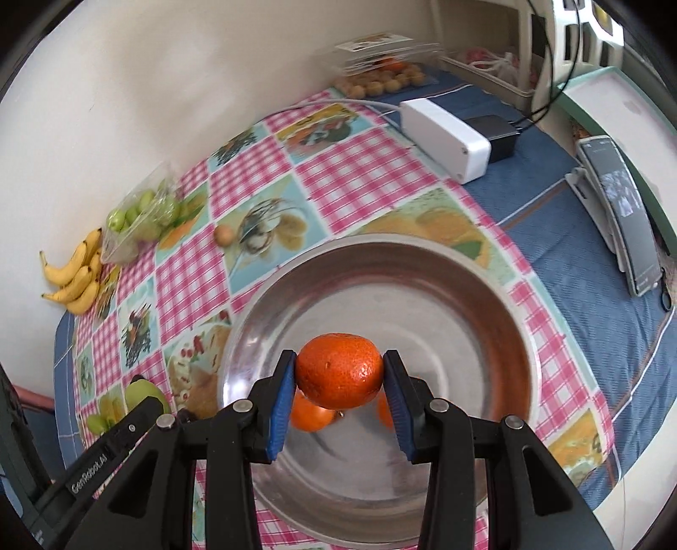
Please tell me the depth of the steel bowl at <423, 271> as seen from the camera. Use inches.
7.3 inches
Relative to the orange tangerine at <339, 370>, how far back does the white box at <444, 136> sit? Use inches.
3.9 inches
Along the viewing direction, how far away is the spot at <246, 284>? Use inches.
9.9 inches
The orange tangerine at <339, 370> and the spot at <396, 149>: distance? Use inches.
10.2 inches
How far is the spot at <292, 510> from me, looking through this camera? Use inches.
5.4 inches
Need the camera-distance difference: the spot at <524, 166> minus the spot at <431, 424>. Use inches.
5.4 inches
